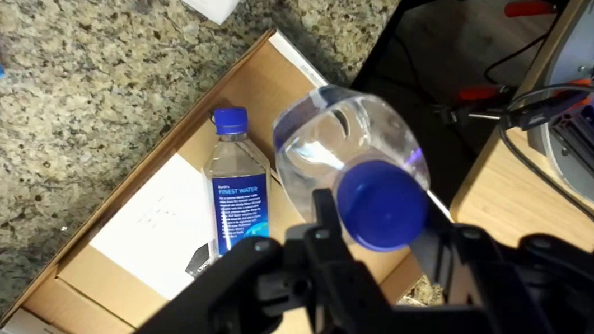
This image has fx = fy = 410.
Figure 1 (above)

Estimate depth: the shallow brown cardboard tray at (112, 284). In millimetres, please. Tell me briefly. Approximately 435mm.
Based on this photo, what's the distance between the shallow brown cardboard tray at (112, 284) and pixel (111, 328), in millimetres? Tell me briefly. Just about 71mm.
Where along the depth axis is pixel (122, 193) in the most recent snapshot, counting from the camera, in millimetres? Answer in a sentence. Its depth is about 424mm.
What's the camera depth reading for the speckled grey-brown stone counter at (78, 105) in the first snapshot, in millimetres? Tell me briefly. Around 414mm.
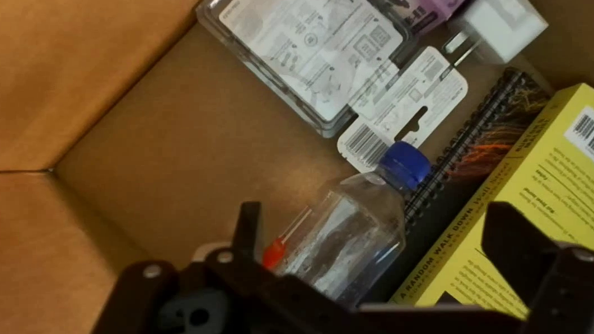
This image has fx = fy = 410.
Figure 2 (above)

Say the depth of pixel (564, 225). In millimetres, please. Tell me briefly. About 282mm from the camera.
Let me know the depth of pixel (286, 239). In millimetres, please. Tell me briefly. Depth: 265mm.
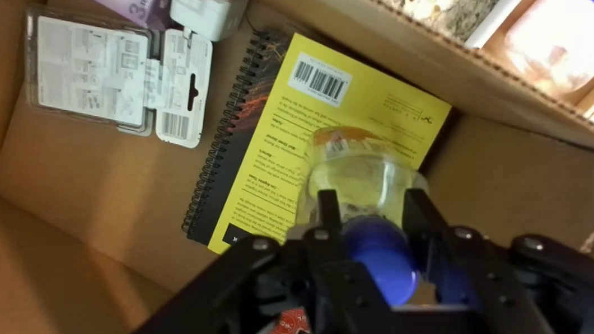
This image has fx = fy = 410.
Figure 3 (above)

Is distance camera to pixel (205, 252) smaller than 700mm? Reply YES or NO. YES
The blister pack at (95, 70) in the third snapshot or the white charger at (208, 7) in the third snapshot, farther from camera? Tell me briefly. Looks like the blister pack.
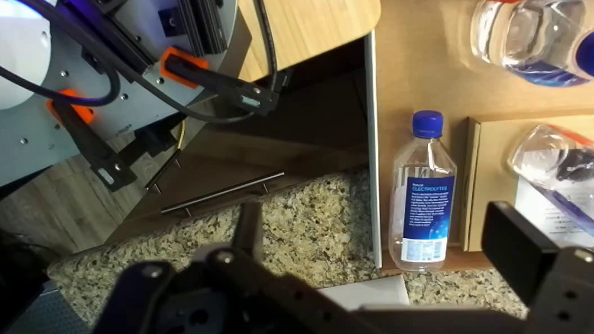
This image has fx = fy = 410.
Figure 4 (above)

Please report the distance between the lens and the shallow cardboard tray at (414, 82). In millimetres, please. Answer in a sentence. The camera is 446mm from the shallow cardboard tray at (414, 82).
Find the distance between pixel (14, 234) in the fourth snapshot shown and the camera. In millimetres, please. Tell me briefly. 1568mm or so.
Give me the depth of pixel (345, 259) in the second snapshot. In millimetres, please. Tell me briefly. Estimated at 249mm.
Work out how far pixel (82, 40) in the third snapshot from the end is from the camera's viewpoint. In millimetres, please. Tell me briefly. Depth: 199mm.
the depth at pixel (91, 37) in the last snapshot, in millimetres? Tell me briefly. Estimated at 347mm.
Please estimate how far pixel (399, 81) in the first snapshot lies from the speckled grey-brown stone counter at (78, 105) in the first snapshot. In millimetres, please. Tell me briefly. approx 1150mm
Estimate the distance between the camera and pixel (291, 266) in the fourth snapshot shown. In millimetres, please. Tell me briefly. About 556mm from the camera.
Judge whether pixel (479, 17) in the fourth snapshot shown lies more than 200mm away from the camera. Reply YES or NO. YES
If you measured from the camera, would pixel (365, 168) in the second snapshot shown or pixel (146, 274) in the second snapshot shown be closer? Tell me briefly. Closer: pixel (146, 274) in the second snapshot shown
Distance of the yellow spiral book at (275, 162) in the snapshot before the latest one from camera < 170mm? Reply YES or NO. NO
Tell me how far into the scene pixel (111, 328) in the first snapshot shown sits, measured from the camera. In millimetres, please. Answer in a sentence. Pixel (111, 328) in the first snapshot shown sits about 468mm away.
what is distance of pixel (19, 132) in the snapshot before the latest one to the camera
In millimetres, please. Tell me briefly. Roughly 428mm.
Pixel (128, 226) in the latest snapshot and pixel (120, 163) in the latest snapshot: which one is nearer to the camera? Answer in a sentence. Pixel (120, 163) in the latest snapshot is nearer.
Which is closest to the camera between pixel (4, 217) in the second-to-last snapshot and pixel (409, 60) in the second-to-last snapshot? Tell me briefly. Should be pixel (409, 60) in the second-to-last snapshot.
